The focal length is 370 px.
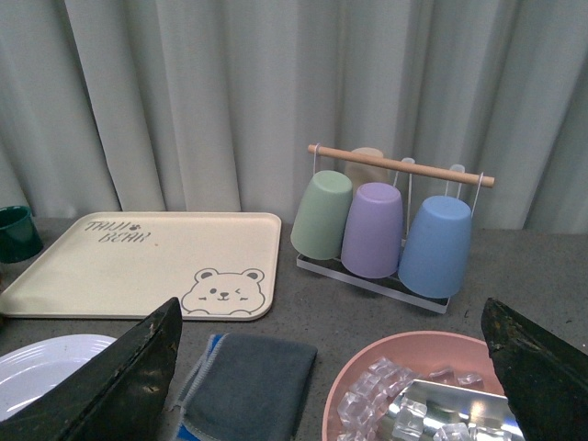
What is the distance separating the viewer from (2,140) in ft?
2.103

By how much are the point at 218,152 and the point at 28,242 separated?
0.348 metres

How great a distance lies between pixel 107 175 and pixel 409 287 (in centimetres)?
55.7

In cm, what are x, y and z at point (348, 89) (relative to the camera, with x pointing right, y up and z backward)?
(8.9, 22.2, -59.7)

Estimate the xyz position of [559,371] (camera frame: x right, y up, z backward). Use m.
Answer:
(0.054, -0.030, -0.074)

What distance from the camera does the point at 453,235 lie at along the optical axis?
39.5cm

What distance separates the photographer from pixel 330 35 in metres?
0.535

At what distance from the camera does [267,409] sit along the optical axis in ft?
1.160

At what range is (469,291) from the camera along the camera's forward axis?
523mm

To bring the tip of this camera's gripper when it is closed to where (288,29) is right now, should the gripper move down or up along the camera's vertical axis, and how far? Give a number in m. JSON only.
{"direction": "up", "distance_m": 0.299}

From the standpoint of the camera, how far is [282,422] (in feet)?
1.122

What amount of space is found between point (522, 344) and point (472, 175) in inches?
15.88

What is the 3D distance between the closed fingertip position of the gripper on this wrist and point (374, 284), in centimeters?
42.7

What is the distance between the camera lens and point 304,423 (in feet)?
1.172

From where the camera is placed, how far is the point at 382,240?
17.30 inches

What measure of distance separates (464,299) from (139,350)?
1.693ft

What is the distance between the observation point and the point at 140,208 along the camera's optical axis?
70.1 cm

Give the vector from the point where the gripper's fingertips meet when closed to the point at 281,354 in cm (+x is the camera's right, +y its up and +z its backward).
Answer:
(-2.2, -12.0, -30.2)

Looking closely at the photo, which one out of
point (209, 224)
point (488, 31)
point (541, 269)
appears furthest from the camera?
point (209, 224)

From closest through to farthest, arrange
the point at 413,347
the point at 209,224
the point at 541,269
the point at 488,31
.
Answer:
the point at 413,347 < the point at 488,31 < the point at 541,269 < the point at 209,224

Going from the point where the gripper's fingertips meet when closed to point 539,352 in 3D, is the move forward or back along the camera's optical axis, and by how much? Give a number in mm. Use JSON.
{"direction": "back", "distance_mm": 22}

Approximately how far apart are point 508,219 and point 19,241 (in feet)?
2.779

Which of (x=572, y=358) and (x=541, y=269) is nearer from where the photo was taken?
(x=572, y=358)

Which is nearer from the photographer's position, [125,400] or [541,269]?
[125,400]

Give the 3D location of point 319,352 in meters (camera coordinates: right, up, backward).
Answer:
(0.029, -0.151, -0.433)

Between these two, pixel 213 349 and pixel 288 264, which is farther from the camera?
pixel 288 264

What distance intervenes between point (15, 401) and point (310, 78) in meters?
0.541
